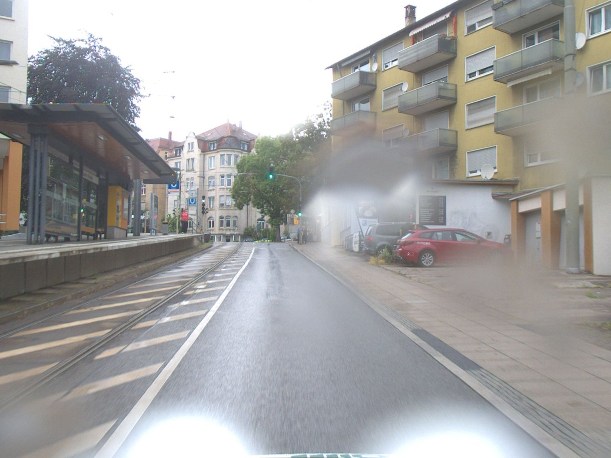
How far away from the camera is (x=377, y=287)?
15575mm

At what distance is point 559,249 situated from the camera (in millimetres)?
22848

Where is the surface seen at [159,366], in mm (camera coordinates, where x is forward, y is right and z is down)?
(6429, -1514, 1368)

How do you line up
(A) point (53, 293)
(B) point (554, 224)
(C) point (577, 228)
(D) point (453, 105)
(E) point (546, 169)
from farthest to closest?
(D) point (453, 105) > (E) point (546, 169) > (B) point (554, 224) > (C) point (577, 228) > (A) point (53, 293)

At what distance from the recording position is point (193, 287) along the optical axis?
574 inches

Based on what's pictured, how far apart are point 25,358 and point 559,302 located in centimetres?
955

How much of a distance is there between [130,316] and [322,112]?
51.3 m

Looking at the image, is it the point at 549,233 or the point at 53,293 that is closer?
the point at 53,293

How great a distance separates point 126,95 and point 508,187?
131ft

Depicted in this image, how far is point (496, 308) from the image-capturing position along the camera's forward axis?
11.4 m

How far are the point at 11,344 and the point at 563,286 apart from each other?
44.1 ft

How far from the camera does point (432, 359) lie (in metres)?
7.17

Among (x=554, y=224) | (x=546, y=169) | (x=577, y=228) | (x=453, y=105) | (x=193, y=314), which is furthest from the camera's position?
(x=453, y=105)

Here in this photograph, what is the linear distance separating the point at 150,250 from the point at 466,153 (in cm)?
2052

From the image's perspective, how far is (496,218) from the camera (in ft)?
111

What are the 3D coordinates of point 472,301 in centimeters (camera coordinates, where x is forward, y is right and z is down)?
(1237, 334, 139)

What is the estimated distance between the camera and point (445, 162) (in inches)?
1532

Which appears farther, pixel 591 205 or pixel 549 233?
pixel 549 233

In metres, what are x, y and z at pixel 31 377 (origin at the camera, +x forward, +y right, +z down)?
(5.84, -2.59, 1.34)

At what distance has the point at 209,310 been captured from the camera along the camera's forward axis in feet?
35.4

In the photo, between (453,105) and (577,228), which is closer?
(577,228)

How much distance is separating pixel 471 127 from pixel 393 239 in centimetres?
1277

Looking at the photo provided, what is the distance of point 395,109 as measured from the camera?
4288 cm
